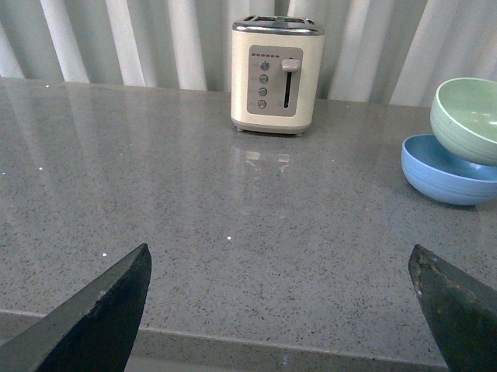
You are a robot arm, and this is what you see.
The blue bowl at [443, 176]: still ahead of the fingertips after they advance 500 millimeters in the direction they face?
No.
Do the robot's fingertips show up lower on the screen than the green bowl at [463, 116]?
Yes.
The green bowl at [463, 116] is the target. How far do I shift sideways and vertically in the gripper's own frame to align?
288 millimeters to the right and 54 millimeters down.
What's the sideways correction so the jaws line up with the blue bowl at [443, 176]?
220 millimeters to the right.
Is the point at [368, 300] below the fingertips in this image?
Yes.
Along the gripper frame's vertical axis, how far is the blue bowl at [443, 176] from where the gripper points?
97 millimeters down.
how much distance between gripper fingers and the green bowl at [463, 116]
448 millimeters.
